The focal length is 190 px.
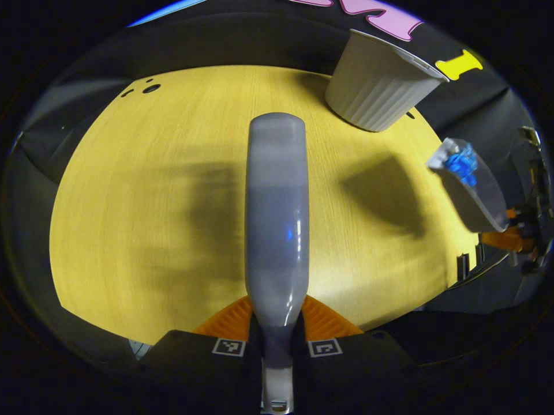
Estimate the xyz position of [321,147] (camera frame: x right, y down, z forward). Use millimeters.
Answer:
(71, -110, 278)

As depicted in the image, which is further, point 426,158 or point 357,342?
point 426,158

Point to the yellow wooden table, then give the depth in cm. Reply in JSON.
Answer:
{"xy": [153, 219], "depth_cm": 20.0}

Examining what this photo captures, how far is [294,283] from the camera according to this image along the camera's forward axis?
100 millimetres

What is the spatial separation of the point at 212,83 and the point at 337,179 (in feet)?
1.176

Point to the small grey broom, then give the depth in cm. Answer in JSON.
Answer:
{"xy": [277, 219], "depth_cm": 10.6}

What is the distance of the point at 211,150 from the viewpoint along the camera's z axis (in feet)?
0.805

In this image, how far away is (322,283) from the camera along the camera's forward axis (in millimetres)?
205

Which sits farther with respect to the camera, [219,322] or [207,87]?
[207,87]

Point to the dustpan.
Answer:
(472,196)

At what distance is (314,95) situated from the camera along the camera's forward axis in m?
0.335

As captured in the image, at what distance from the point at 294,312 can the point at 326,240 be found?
142mm

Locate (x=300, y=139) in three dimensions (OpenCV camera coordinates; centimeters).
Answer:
(1.6, -5.3, 11.8)

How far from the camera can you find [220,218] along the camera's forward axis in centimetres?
21.8

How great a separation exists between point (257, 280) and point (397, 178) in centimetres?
32.2

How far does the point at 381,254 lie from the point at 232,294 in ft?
0.696

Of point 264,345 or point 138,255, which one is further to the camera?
point 138,255

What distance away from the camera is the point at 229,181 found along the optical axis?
0.772ft

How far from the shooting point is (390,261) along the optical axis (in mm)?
229

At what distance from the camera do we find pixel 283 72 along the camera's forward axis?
0.359 meters
